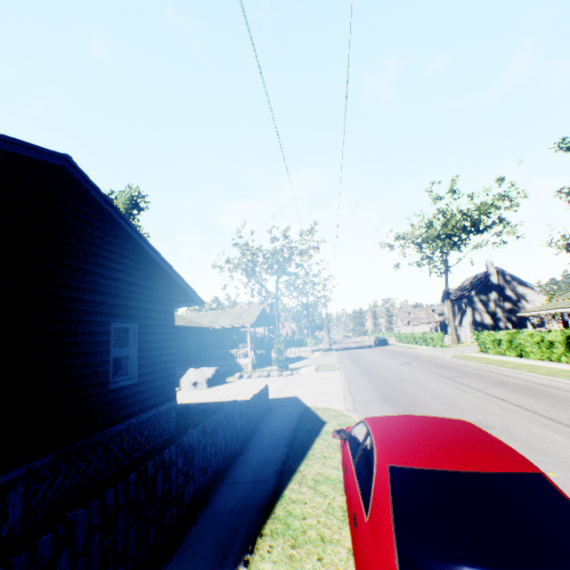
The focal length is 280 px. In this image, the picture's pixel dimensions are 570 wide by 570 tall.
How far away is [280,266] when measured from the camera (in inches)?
1673

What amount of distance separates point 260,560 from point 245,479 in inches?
88.6

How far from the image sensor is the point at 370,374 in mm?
18531

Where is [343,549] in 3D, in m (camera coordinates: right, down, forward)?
(0.75, 3.39, 3.66)

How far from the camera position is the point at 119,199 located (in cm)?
3912

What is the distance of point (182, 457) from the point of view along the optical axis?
4.73 metres

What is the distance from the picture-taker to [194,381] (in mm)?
18562

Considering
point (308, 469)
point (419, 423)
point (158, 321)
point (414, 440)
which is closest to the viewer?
point (414, 440)

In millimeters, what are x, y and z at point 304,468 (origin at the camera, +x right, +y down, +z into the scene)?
(404, 3858, 6008)

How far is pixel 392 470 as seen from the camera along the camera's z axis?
256 centimetres

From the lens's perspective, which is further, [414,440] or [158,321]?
[158,321]

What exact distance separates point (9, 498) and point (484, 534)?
21.6 feet

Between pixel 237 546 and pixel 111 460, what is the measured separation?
4594mm

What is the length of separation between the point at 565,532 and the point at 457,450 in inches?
31.9

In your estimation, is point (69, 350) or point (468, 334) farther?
point (468, 334)

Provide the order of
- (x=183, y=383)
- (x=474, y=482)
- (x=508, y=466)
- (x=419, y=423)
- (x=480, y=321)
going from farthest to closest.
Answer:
(x=480, y=321), (x=183, y=383), (x=419, y=423), (x=508, y=466), (x=474, y=482)

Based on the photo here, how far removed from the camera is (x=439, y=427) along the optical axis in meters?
3.29

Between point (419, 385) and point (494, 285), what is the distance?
42025 millimetres

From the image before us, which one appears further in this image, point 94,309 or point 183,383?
point 183,383

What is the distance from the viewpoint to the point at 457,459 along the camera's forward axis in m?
2.58

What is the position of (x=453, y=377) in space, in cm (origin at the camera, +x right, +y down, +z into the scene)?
(906, 495, 1530)

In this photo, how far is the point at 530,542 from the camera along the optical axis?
1.92 metres

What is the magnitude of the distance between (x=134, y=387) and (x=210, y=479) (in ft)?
11.4
